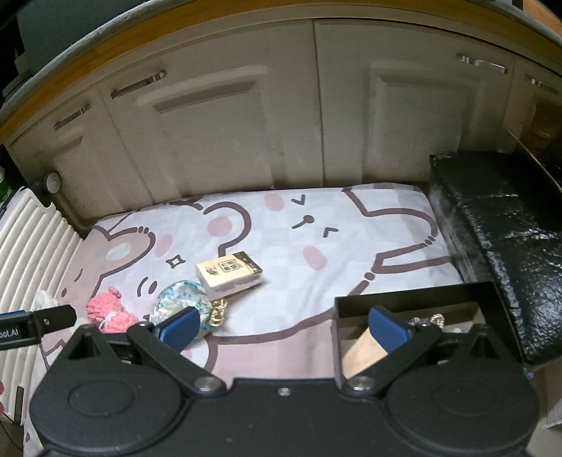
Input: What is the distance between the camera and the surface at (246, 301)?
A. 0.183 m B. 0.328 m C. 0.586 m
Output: B
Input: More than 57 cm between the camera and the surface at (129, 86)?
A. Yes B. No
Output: B
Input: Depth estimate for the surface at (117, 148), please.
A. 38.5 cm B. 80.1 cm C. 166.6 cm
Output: A
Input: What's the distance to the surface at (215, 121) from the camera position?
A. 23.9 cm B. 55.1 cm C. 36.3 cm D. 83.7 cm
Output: C
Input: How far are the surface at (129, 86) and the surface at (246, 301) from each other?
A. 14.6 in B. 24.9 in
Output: A
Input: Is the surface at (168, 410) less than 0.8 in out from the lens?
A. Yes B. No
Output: B
